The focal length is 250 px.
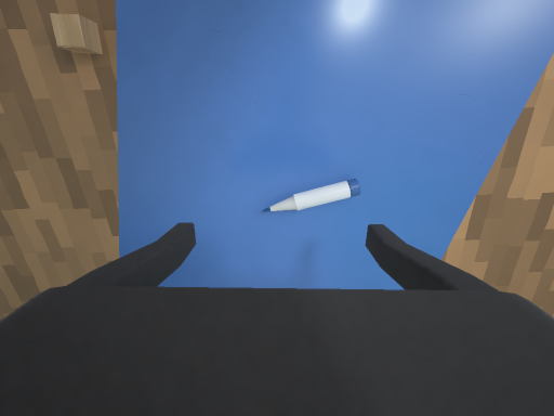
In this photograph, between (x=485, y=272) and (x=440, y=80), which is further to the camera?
(x=485, y=272)

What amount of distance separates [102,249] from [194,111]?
169mm

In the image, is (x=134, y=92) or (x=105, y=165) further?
(x=105, y=165)

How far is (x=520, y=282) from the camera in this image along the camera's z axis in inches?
9.85

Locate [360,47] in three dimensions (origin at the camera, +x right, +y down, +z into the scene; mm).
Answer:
(61, -117, 180)

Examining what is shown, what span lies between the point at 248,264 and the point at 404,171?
0.169 metres

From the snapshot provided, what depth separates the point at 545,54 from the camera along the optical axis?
0.179m

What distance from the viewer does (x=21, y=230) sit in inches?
9.46

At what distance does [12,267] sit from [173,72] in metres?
0.266

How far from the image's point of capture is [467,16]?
0.172m

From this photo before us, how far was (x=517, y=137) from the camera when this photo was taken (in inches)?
7.87

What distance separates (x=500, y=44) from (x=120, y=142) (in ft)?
0.989

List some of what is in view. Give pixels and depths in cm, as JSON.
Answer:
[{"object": "marker", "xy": [318, 196], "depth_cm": 20.6}, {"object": "cube", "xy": [76, 34], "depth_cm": 16.4}]

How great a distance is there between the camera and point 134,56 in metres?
0.185

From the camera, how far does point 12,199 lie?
22.9cm

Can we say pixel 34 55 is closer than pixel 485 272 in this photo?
Yes

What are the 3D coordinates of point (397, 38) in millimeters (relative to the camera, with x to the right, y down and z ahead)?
(87, -122, 177)

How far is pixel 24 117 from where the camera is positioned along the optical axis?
0.202 meters
